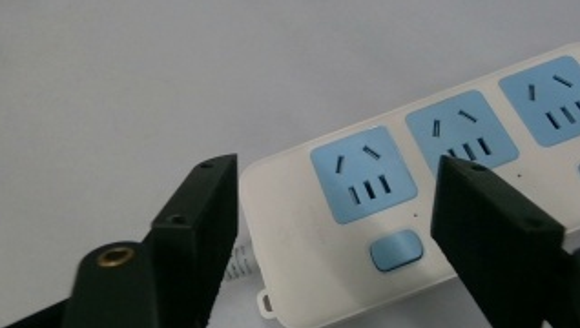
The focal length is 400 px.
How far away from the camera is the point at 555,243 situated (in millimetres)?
66

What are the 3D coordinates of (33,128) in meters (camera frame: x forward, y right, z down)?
(0.233, -0.150, -0.021)

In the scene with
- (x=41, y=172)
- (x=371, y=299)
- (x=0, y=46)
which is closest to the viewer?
(x=371, y=299)

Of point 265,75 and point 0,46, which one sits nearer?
point 265,75

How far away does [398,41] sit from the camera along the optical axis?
0.21m

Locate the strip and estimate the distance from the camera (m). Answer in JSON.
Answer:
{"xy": [294, 228], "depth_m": 0.155}

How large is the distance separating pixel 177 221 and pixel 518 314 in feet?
0.21

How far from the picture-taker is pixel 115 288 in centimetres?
6.2

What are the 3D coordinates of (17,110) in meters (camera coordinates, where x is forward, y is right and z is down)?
(0.240, -0.165, -0.033)

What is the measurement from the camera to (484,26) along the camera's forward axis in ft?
0.68

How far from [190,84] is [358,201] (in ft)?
0.41

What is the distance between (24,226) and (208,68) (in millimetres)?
129

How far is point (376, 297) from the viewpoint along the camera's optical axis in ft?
0.46

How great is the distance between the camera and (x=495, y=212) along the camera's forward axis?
7.4cm

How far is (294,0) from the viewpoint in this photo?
0.23 metres

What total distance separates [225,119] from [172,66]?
51 mm

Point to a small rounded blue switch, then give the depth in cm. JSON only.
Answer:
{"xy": [398, 254], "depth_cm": 14.4}

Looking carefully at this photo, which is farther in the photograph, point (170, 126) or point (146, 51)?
point (146, 51)

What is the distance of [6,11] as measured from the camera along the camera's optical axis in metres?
0.28
